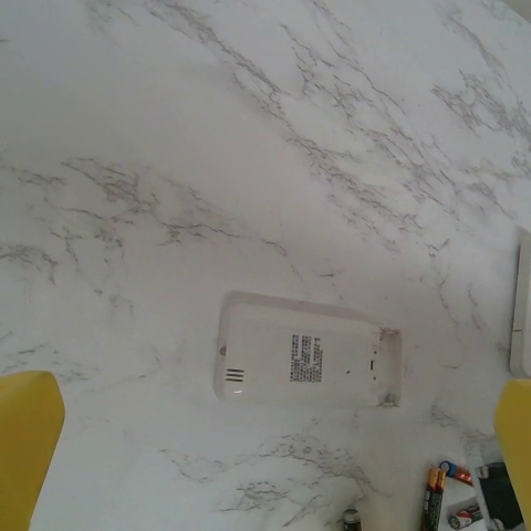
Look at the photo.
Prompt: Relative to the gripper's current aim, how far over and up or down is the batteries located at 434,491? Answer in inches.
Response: right: 4.1 inches, then down: 7.9 inches

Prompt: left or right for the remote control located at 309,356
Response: right

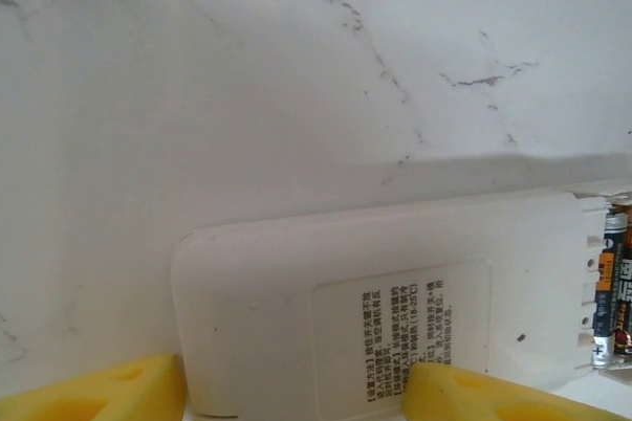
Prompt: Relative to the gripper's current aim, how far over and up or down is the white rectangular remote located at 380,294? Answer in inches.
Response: right: 0.7 inches, then up: 0.9 inches

